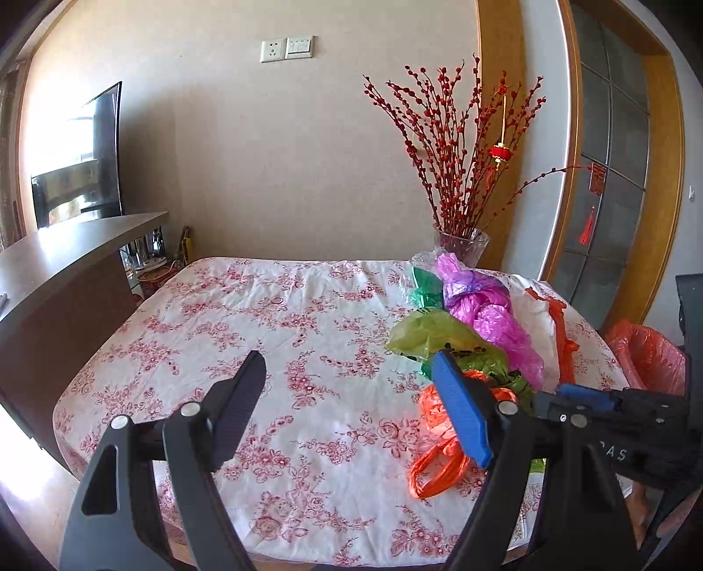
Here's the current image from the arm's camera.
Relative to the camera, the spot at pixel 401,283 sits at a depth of 38 centimetres.
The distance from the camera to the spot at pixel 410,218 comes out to 81 centimetres.
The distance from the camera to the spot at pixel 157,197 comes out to 84 centimetres.
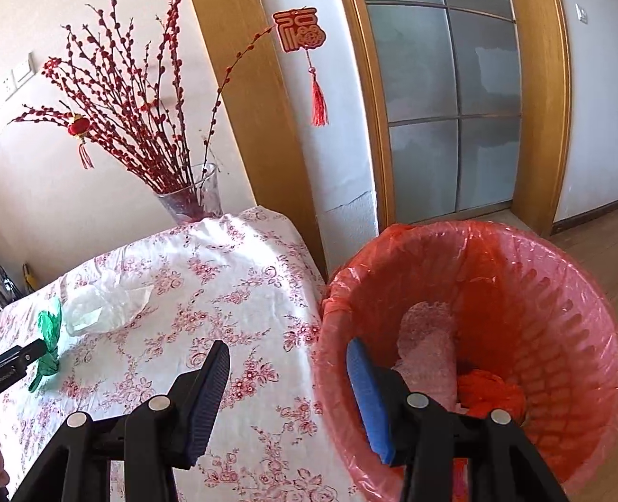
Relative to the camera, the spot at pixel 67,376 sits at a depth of 22 centimetres.
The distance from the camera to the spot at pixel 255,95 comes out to 65 centimetres.
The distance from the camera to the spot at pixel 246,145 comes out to 72 centimetres.
